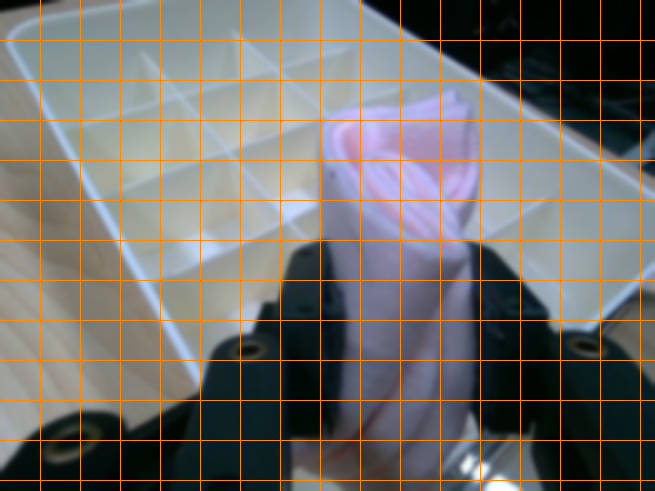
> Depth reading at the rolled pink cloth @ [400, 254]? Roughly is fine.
approximately 7 centimeters
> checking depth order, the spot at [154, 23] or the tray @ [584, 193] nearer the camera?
the tray @ [584, 193]
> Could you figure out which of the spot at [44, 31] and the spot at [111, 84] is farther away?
the spot at [111, 84]
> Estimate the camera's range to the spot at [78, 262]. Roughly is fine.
approximately 24 centimeters
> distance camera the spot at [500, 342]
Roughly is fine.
approximately 7 centimeters
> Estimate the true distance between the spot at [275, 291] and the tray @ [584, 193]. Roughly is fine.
approximately 16 centimeters
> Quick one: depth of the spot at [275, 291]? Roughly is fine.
approximately 23 centimeters
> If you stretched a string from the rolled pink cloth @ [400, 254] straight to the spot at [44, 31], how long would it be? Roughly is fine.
approximately 27 centimeters
